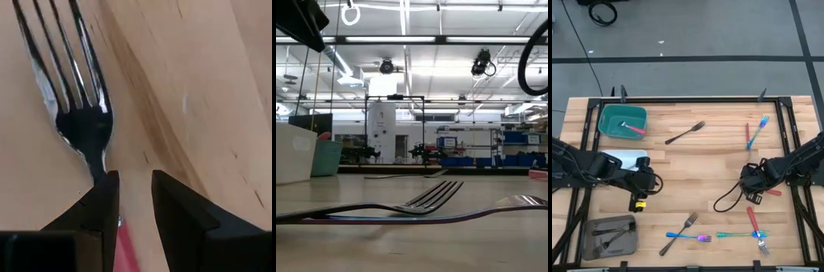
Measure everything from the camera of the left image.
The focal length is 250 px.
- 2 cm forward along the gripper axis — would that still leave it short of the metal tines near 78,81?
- no
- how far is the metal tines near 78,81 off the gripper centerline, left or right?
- 0.026 m to the left
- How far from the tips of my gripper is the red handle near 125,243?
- roughly 0.040 m
